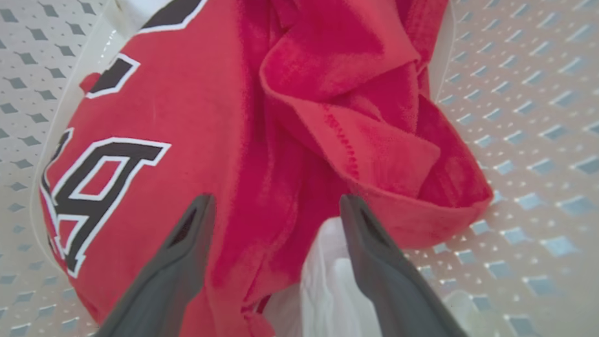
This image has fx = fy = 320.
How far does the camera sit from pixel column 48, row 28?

Pixel column 48, row 28 lies at roughly 16.5cm from the camera.

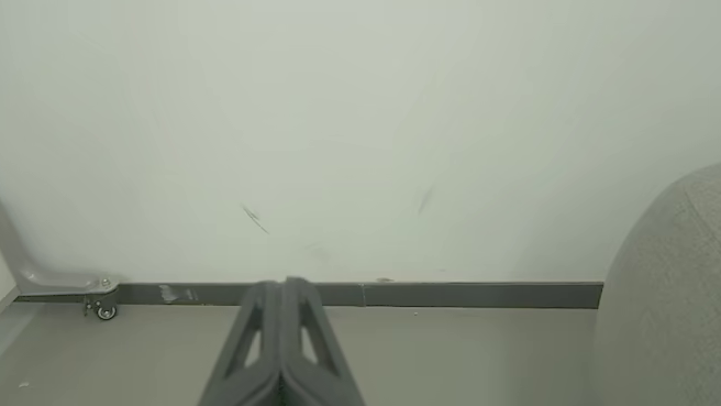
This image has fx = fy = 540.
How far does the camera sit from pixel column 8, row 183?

Pixel column 8, row 183 lies at roughly 95.1cm from the camera.

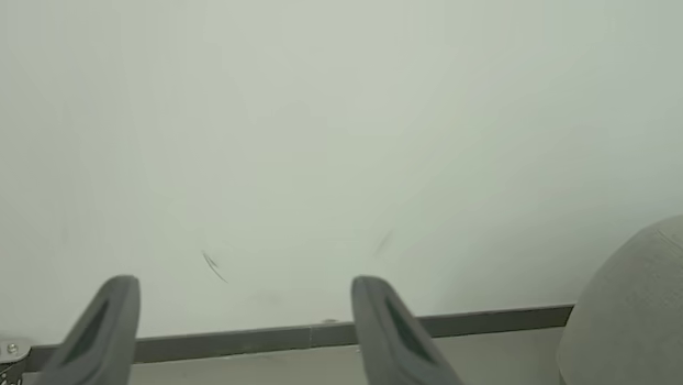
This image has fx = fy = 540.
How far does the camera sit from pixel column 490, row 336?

Pixel column 490, row 336 lies at roughly 103.1cm from the camera.

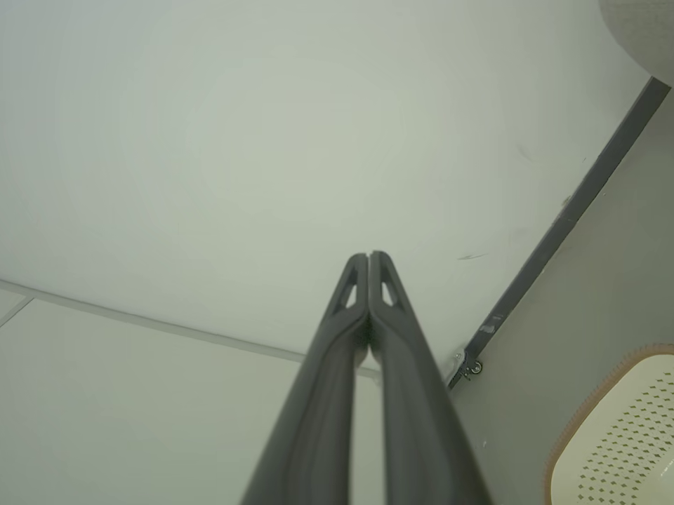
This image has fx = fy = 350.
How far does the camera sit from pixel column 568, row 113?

Pixel column 568, row 113 lies at roughly 66.7cm from the camera.

